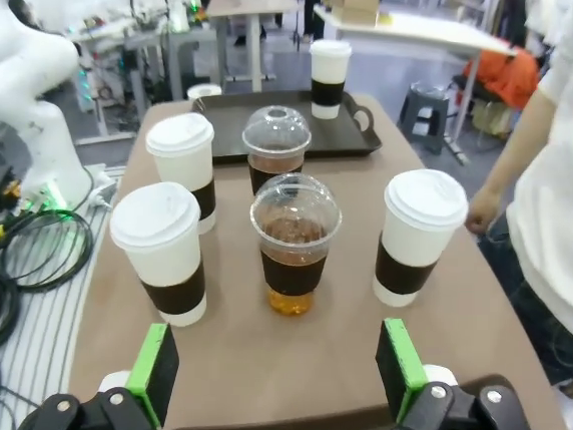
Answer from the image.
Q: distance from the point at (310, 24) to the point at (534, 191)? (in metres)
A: 4.124 m
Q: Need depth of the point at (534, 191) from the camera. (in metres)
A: 0.474 m
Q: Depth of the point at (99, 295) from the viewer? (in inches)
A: 17.5 in
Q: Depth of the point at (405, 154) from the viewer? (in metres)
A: 0.718 m
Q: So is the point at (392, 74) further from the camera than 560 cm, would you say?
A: no
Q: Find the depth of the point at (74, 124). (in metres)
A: 2.669 m
